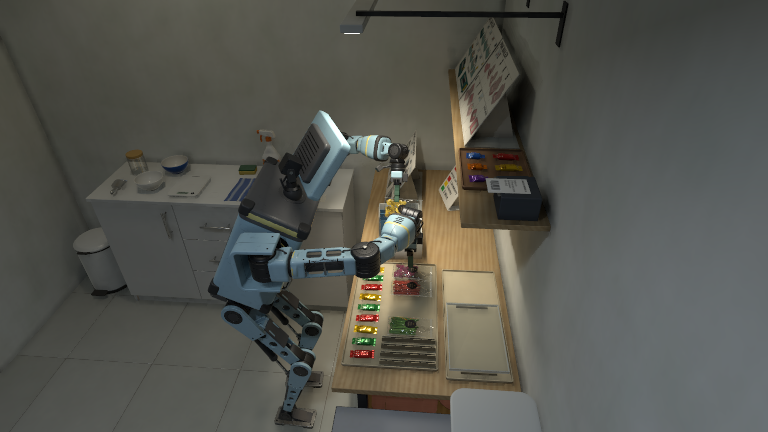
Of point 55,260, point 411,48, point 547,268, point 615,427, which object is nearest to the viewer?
point 615,427

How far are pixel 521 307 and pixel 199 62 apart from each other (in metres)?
2.02

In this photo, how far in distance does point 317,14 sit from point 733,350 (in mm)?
2213

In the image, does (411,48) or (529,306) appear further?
(411,48)

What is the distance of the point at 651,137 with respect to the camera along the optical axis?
2.440 feet

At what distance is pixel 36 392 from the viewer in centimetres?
247.4

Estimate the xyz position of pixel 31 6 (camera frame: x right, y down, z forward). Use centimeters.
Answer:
(-178.7, -106.2, 238.8)

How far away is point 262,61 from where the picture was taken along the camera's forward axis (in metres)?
2.45

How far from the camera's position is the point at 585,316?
100.0 cm

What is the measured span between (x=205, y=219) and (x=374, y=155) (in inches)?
43.10

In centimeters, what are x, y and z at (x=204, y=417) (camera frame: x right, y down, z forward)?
(-89.5, 100.4, 234.8)

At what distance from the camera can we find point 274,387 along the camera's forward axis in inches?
97.82

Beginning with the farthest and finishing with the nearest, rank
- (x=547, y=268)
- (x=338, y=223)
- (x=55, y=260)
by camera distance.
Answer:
(x=55, y=260), (x=338, y=223), (x=547, y=268)

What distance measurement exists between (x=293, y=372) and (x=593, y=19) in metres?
1.73

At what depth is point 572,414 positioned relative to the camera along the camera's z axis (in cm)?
105.5

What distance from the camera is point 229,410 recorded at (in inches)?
93.62

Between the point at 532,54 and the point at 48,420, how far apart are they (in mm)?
2779

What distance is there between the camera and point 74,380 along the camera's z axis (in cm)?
253.2

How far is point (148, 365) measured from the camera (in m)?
2.61

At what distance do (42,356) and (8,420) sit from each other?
0.40 metres

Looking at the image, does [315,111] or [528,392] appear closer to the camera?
[528,392]

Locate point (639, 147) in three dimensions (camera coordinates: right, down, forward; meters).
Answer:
(0.425, -0.114, 0.783)

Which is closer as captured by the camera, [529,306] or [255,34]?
[529,306]
